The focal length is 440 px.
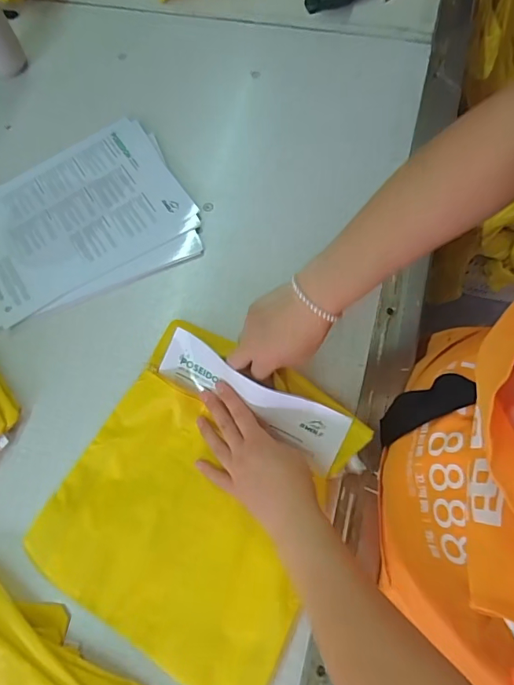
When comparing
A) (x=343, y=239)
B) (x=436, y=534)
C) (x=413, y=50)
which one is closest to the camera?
(x=436, y=534)

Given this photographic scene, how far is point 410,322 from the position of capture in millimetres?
524

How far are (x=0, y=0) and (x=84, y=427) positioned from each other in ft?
2.45

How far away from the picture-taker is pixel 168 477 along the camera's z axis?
1.537 ft

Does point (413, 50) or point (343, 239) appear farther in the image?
point (413, 50)

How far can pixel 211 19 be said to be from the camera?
677 millimetres

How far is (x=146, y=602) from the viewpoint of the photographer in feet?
1.39

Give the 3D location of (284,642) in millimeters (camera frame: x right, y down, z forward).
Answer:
(23, 273, 423)

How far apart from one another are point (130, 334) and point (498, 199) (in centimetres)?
39.5

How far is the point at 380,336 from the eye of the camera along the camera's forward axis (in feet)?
1.69

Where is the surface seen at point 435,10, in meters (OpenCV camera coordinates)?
(0.270, -0.509, 0.666)

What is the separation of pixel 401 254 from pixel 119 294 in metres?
0.33

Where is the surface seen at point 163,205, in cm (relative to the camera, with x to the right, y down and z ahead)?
(-12.4, -18.1, 56.0)

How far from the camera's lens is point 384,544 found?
424 millimetres

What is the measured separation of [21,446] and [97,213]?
30.3 cm

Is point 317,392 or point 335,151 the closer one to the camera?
point 317,392

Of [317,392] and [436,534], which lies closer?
[436,534]

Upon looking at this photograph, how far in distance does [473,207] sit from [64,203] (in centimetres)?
48.7

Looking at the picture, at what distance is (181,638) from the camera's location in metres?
0.42

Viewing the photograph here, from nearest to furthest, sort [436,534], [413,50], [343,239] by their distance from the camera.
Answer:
[436,534]
[343,239]
[413,50]

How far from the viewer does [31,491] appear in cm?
46.7

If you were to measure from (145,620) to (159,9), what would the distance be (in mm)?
850

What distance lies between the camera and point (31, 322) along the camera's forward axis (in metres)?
0.52
